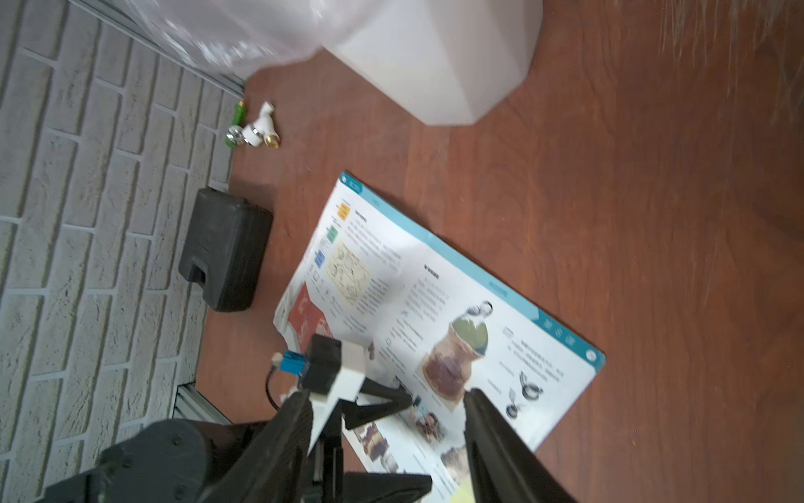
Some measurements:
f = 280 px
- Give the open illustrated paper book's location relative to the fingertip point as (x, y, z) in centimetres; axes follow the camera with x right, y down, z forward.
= 4.9, 0.8, 22.2
